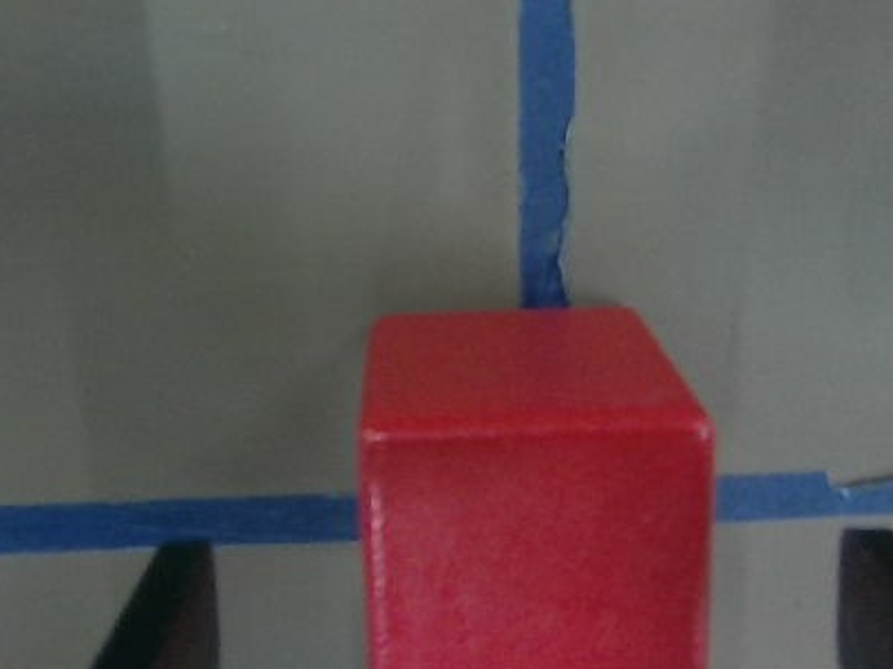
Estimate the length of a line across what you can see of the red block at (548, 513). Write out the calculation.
Actual size ≈ 5.1 cm
Edge pixels: (363, 513), (710, 513)
Size in pixels = 710 − 363 = 347 px
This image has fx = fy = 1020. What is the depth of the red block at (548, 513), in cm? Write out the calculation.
Distance from the camera = focal length × actual size ÷ size in pixels = 1020 × 5.1 ÷ 347 = 15.0 cm
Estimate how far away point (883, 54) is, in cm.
18.6
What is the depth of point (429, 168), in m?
0.19
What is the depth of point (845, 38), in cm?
18.6
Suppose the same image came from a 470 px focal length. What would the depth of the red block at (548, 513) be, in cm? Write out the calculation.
Distance from the camera = focal length × actual size ÷ size in pixels = 470 × 5.1 ÷ 347 = 6.9 cm
